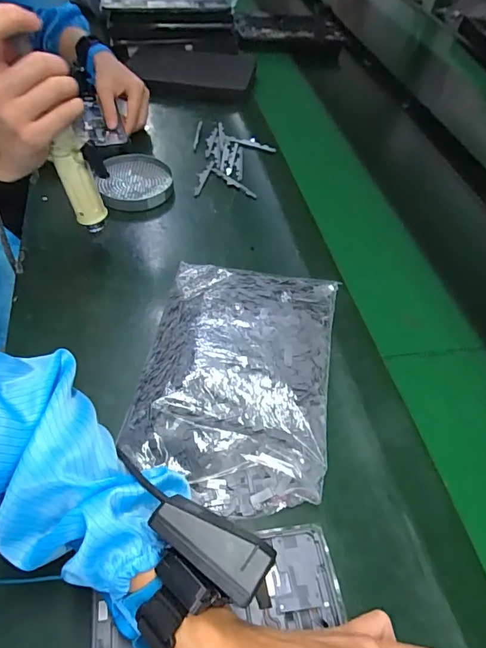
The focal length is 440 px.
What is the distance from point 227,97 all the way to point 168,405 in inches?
27.70

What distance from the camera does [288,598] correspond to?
0.982 ft

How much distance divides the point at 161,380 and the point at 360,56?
1.055 metres

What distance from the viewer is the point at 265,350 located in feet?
1.410

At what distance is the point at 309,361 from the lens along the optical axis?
1.424 feet

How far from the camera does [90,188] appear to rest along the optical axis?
467 millimetres

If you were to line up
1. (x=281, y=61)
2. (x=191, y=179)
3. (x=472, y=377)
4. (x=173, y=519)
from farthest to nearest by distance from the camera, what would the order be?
(x=281, y=61)
(x=191, y=179)
(x=472, y=377)
(x=173, y=519)

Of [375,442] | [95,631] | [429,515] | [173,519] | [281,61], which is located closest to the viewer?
[173,519]

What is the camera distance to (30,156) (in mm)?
403

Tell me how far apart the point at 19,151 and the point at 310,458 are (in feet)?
1.255

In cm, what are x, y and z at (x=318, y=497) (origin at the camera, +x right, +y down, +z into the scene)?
(6.2, 14.6, 36.4)

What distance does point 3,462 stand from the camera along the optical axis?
0.262 m

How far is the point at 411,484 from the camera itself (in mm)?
390

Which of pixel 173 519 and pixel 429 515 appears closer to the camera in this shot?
pixel 173 519

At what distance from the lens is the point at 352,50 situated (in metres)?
1.123

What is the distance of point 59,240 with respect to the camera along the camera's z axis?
555 mm

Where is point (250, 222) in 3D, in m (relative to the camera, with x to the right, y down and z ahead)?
(0.007, -0.141, 0.631)

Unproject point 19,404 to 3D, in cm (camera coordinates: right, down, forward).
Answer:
(-15.0, 5.5, 28.0)

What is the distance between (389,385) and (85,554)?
0.327m

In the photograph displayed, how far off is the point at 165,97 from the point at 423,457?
0.785 metres

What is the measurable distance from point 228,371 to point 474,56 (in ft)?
4.096

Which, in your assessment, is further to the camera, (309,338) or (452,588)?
(309,338)

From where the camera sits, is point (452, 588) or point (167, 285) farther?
point (167, 285)
